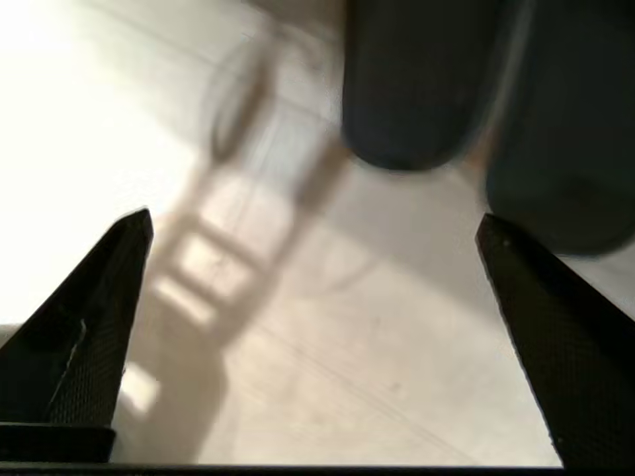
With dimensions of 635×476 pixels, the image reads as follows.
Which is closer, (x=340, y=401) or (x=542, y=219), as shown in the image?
(x=542, y=219)

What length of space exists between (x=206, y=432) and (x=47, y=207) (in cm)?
31.4

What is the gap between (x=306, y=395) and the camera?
16.82 inches

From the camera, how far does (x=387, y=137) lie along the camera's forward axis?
254 mm

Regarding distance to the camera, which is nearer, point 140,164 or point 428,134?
point 428,134

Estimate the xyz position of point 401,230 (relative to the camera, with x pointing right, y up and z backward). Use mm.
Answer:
(68, 7, -361)

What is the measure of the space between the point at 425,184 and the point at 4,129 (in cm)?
45.7

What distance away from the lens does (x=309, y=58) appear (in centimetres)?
34.6

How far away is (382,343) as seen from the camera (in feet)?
1.284

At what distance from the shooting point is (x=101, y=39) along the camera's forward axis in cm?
39.3

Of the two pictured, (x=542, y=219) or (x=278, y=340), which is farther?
(x=278, y=340)

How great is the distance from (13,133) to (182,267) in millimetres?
249

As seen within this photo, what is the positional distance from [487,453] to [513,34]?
341mm

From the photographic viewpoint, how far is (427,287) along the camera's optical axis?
0.368m

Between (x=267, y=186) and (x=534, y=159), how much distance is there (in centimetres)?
22.0

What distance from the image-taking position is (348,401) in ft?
1.365

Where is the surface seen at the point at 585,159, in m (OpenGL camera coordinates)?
(0.134, 0.039, -0.224)

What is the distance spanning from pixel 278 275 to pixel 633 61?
0.291 metres

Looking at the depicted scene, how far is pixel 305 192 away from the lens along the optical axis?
14.79 inches

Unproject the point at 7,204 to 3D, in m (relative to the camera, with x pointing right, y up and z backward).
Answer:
(-0.369, 0.040, -0.479)

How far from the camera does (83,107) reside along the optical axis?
417mm
